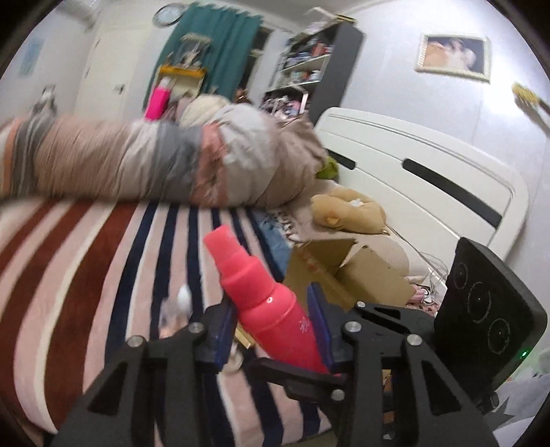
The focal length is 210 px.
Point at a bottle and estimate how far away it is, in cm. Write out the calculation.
Position in the image: (272, 315)
Edge pixels: (239, 320), (290, 289)
Apparent size = sqrt((290 - 239)^2 + (320 - 289)^2) = 60 px
Physical size ≈ 3.0 cm
Depth = focal length * physical size / apparent size = 210 * 3.0 / 60 = 10.5 cm
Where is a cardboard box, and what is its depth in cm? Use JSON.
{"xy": [365, 278], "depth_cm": 37.0}
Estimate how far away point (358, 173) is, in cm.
105.0
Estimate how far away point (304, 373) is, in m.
0.091
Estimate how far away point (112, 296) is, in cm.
27.8
